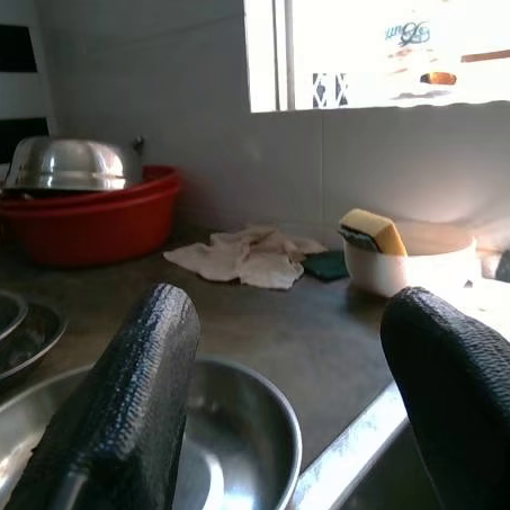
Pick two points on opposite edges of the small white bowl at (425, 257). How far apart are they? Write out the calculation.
Physical size ~ 12.6 cm
Edges: (345, 261), (475, 256)
Size in the image = sqrt((475 - 345)**2 + (261 - 256)**2) = 130 px
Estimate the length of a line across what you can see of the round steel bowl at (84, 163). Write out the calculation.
Physical size ~ 18.1 cm
Edges: (12, 162), (140, 165)
Size in the image = sqrt((140 - 12)**2 + (165 - 162)**2) = 128 px
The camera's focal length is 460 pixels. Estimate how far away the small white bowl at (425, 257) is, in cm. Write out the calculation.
Distance = focal length * physical size / size in the image = 460 * 12.6 / 130 = 44.6 cm
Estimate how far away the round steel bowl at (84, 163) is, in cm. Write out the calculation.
Distance = focal length * physical size / size in the image = 460 * 18.1 / 128 = 65.0 cm
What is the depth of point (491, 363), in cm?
6.8
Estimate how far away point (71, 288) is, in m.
0.57
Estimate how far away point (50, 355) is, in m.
0.40
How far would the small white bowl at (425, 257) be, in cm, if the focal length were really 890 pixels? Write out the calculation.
Distance = focal length * physical size / size in the image = 890 * 12.6 / 130 = 86.3 cm
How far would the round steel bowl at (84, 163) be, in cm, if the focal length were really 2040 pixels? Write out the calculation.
Distance = focal length * physical size / size in the image = 2040 * 18.1 / 128 = 288.5 cm
